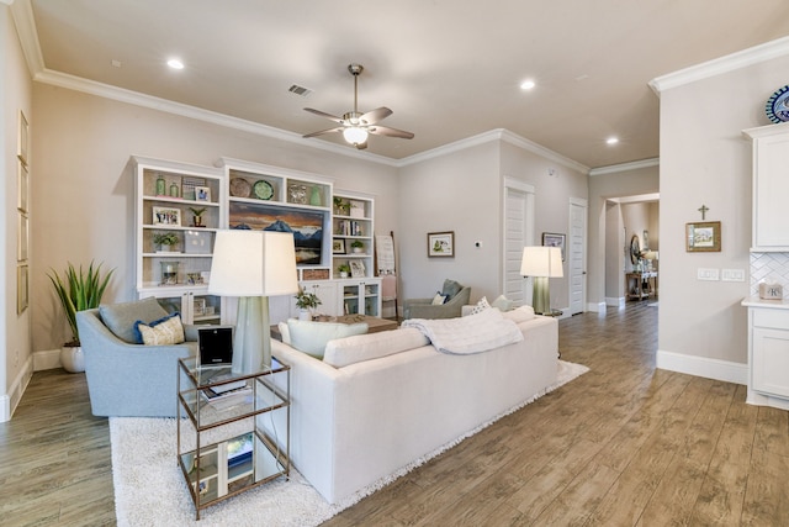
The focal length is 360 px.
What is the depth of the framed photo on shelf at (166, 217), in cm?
450.8
